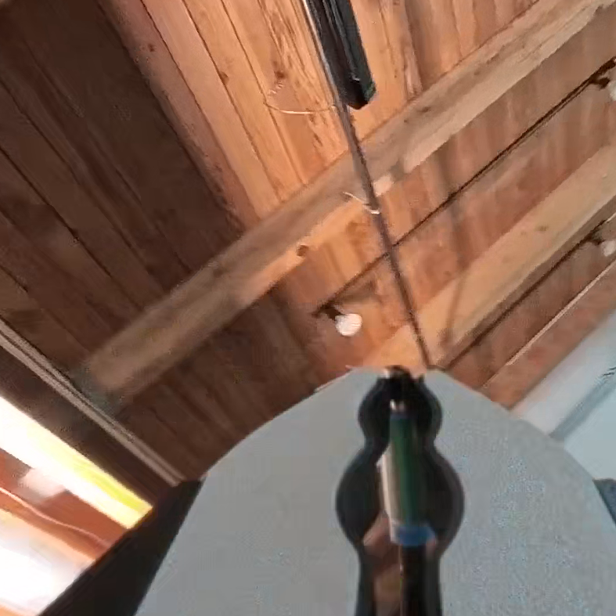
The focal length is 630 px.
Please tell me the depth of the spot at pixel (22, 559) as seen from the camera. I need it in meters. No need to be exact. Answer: Approximately 1.97 m
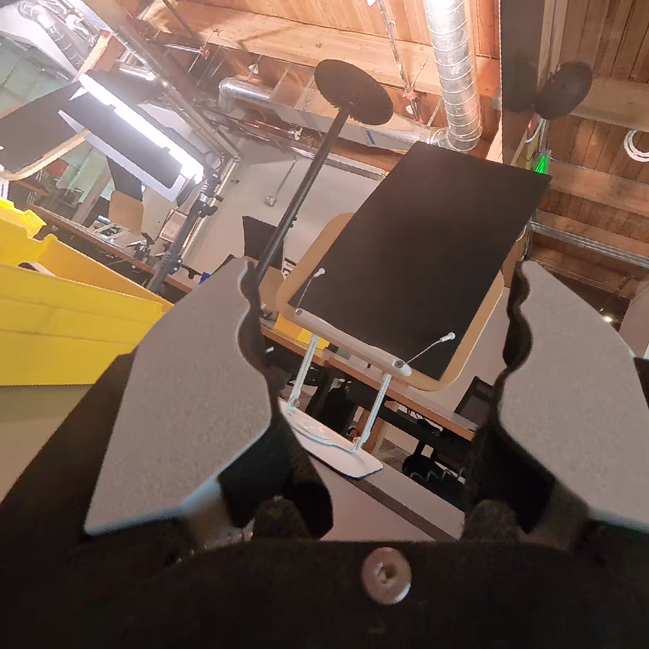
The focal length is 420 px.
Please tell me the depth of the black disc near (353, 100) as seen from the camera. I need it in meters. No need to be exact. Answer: Approximately 1.90 m
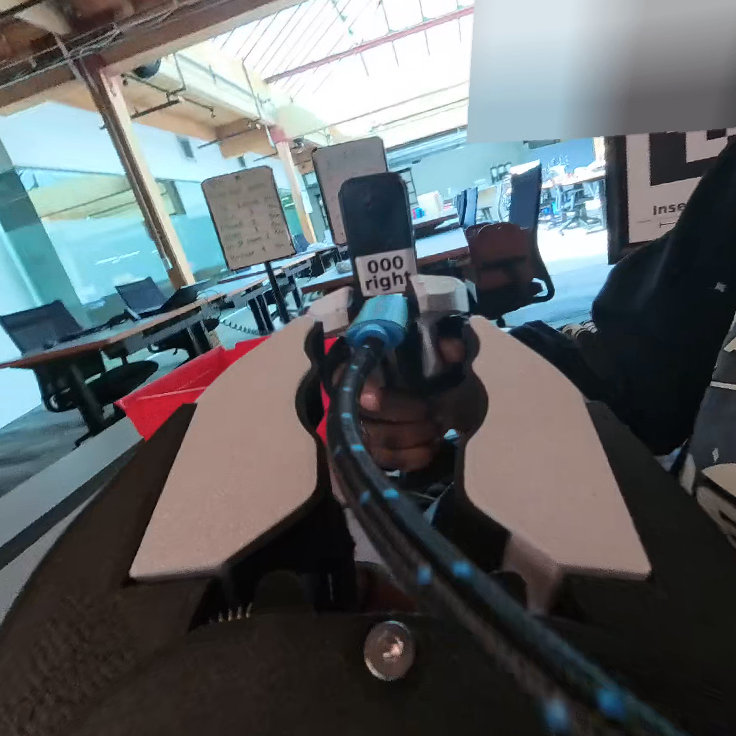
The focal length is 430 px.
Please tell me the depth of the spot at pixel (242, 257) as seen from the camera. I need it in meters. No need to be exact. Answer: Approximately 1.59 m
